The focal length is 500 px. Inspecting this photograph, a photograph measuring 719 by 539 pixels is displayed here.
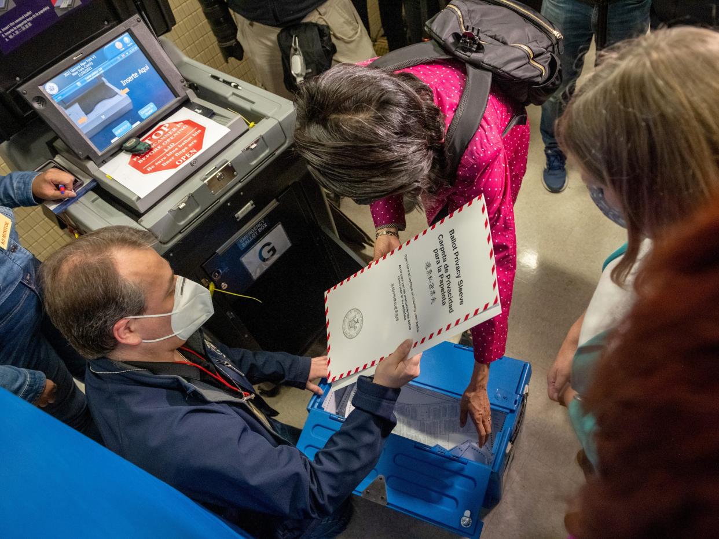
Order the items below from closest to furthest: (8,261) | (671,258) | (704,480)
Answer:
1. (704,480)
2. (671,258)
3. (8,261)

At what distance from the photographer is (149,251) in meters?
1.28

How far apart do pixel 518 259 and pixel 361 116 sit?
5.51 feet

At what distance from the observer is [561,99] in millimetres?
2094

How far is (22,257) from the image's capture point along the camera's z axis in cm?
152

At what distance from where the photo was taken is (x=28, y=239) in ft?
8.26

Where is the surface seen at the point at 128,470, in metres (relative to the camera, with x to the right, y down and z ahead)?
(-0.22, 0.19, 0.47)

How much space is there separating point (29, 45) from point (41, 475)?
1.50 metres

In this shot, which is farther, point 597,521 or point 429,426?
point 429,426

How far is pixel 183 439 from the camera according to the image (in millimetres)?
1064

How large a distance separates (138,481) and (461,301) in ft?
2.50

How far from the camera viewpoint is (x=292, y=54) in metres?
2.19

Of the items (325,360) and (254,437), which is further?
(325,360)

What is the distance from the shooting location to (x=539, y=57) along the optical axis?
1303mm

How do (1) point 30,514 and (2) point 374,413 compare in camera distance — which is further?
(2) point 374,413

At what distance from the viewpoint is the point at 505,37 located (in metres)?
1.32

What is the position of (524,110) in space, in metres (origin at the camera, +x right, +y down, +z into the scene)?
(0.48, -0.46, 1.43)

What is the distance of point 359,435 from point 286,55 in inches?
69.4

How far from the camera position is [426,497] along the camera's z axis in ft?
5.07

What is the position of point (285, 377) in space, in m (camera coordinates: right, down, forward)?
(-0.25, 0.36, 1.66)

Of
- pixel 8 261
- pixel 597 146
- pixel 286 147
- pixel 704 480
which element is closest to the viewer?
pixel 704 480

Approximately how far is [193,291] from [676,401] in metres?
1.23

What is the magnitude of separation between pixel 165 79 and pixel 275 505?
1408mm
